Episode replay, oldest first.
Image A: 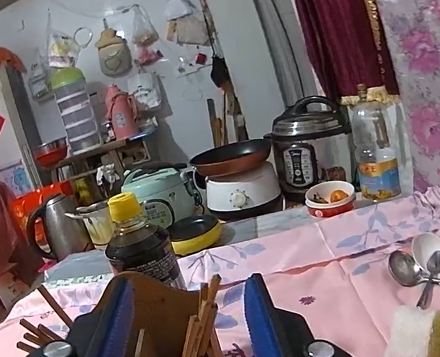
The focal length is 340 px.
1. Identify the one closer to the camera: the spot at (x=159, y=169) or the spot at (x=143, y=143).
The spot at (x=159, y=169).
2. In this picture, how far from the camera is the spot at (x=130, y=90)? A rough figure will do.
2.4 m.
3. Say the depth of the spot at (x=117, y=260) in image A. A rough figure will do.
0.3 m.
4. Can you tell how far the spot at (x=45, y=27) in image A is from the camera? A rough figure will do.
2.3 m.
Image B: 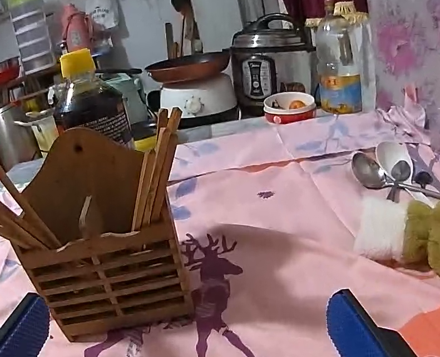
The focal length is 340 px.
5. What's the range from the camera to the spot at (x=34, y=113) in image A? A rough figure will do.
2.5 m.
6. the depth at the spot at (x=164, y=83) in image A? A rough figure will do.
2.5 m.
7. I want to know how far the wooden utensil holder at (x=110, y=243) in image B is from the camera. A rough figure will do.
0.3 m.
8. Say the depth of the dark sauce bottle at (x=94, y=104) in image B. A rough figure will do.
0.3 m.
